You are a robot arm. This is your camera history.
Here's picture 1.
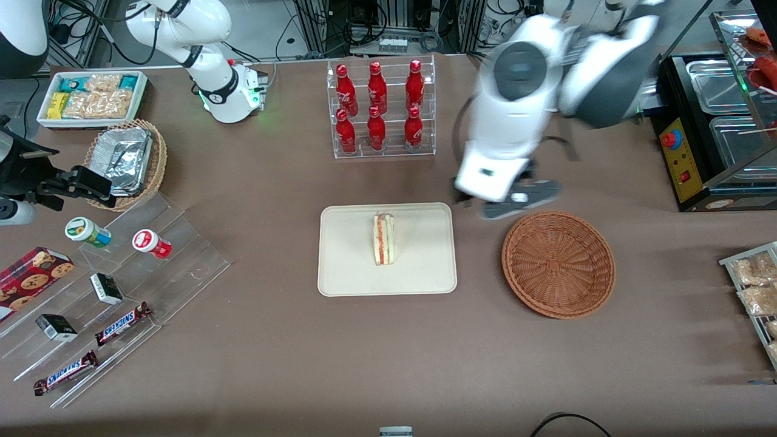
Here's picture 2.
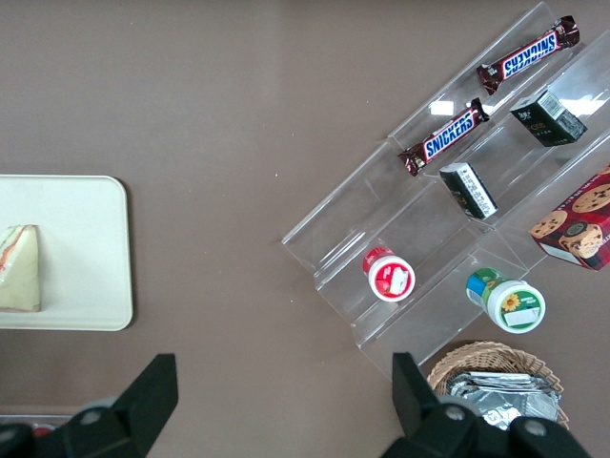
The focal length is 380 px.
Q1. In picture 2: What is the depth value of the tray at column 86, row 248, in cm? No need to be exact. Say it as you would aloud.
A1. Sixty-two centimetres.

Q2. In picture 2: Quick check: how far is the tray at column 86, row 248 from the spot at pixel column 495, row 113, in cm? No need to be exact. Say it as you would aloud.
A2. Sixty-seven centimetres.

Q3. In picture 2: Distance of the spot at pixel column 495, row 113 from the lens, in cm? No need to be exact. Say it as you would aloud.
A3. Fifty-five centimetres.

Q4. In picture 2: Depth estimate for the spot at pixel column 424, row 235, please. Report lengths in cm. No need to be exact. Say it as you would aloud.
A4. Sixty centimetres.

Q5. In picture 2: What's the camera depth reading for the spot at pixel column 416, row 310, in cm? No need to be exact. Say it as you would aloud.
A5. Fifty-four centimetres.

